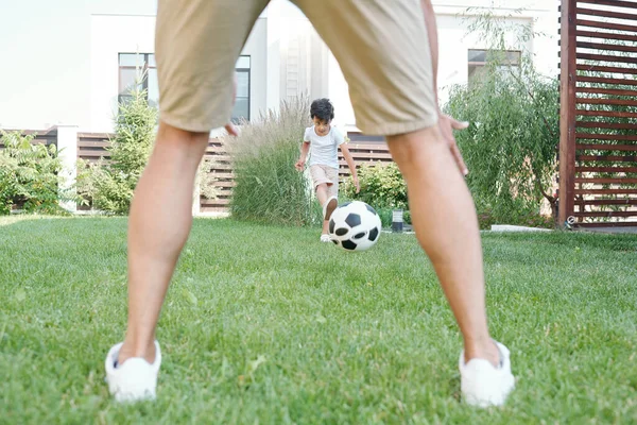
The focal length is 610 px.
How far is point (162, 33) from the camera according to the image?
124cm

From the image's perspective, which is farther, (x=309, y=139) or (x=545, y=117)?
(x=545, y=117)

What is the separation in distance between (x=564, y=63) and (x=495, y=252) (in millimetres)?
3803

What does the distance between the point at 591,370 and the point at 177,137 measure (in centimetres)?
112

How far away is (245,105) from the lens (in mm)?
15844

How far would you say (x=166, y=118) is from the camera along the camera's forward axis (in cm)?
126

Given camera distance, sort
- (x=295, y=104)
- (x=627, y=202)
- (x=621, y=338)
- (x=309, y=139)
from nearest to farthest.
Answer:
(x=621, y=338) → (x=309, y=139) → (x=627, y=202) → (x=295, y=104)

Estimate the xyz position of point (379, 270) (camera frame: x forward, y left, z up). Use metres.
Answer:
(3.31, -0.33, -0.32)

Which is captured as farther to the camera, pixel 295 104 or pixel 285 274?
pixel 295 104

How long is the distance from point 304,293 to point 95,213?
10938 millimetres

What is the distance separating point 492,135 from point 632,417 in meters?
7.93

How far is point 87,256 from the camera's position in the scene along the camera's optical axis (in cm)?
374

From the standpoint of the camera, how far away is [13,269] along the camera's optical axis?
10.1ft

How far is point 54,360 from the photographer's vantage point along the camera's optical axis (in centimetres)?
146

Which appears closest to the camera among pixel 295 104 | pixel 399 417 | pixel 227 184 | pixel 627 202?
pixel 399 417

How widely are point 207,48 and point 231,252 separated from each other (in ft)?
10.2

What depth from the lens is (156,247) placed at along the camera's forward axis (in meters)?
1.26

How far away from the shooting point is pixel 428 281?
9.46ft

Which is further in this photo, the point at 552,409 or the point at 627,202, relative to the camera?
the point at 627,202

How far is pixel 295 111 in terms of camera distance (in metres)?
9.46

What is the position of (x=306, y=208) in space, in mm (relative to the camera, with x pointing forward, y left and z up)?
(8609, 173, 53)

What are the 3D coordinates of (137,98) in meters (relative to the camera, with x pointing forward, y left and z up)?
(12.23, 3.65, 2.30)

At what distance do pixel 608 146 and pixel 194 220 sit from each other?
5.78 m
